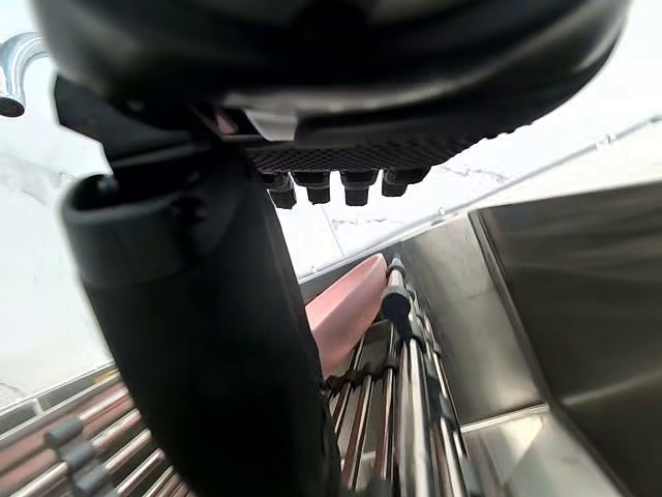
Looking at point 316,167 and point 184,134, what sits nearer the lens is point 184,134.
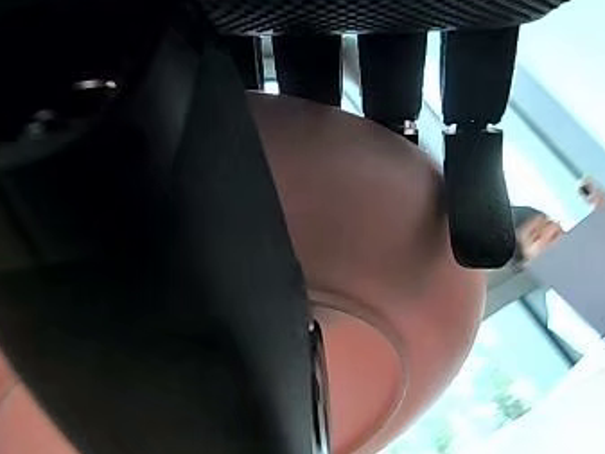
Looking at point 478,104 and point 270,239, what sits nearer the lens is point 270,239.
